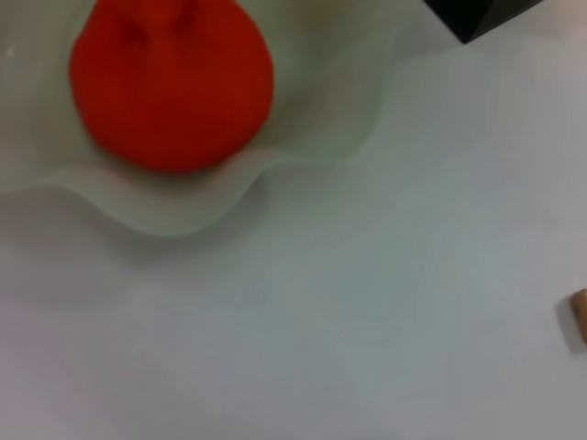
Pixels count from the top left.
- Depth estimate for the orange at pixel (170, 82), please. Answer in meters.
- I'd estimate 0.204 meters.
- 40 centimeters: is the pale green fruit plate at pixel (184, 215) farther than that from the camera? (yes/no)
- no
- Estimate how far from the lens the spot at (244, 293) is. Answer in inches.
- Somewhere near 9.2 inches.
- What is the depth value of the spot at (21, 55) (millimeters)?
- About 252 millimeters.
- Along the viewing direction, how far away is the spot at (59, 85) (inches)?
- Close to 10.0 inches.
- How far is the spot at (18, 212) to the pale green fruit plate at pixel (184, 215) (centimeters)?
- approx 8.5 centimeters
